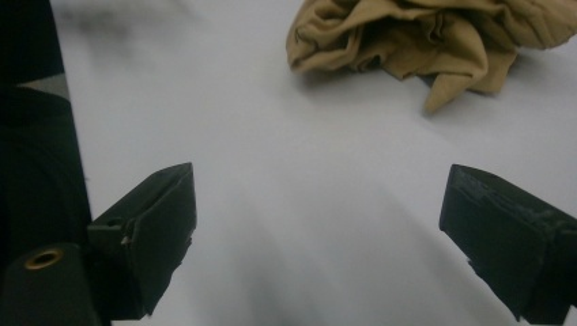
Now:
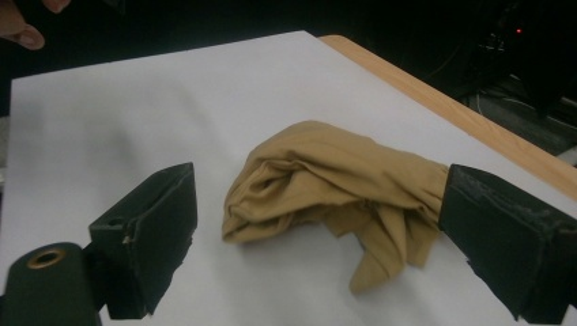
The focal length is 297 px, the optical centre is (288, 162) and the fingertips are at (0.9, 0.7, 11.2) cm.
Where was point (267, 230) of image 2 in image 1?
[336, 52]
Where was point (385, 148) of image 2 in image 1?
out of view
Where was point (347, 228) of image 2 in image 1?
[412, 69]
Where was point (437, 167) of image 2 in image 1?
out of view
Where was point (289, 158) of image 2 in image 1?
out of view
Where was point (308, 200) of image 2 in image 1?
[379, 12]
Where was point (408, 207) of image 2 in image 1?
[490, 9]
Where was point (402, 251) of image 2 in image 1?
[483, 57]
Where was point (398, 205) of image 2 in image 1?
[477, 9]
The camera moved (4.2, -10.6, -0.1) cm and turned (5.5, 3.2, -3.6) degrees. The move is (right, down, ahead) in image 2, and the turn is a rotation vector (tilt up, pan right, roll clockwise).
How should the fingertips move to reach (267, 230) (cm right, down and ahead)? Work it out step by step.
In image 1: (336, 52)
Lens distortion: small
With the camera's turn undone = (336, 52) rotated by (-5.5, -3.2, 3.6) degrees = (324, 87)
Disparity in y = 87 - 230 = -143 px
Pixels from centre = 87 - 162 = -75 px
Depth = (focal length * move down - pixels from centre * move ahead) / disparity = (297 * (-10.6) - (-75) * (-0.1)) / (-143) = (-3148.2 - 7.5) / (-143) = -3155.7 / (-143) = 22.1 cm
Right of the camera = (x - centre x) * depth / focal length = (267 - 288) * 22.1 / 297 = -1.6 cm
Down from the camera = (y - centre y) * depth / focal length = (230 - 162) * 22.1 / 297 = 5.1 cm
Offset = (right, down, depth) - fingertips = (-1.6, 5.1, 22.1) - (0.9, 0.7, 11.2) = (-2.5, 4.4, 10.9) cm
Between the fingers? no
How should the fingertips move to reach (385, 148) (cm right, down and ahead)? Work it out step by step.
In image 1: out of view, so can't triangulate
Depth ≈ 24.7 cm
Right of the camera = (x - centre x) * depth / focal length = (385 - 288) * 24.7 / 297 = 8.1 cm
Down from the camera = (y - centre y) * depth / focal length = (148 - 162) * 24.7 / 297 = -1.2 cm
Offset = (right, down, depth) - fingertips = (8.1, -1.2, 24.7) - (0.9, 0.7, 11.2) = (7.2, -1.9, 13.5) cm
Between the fingers? no
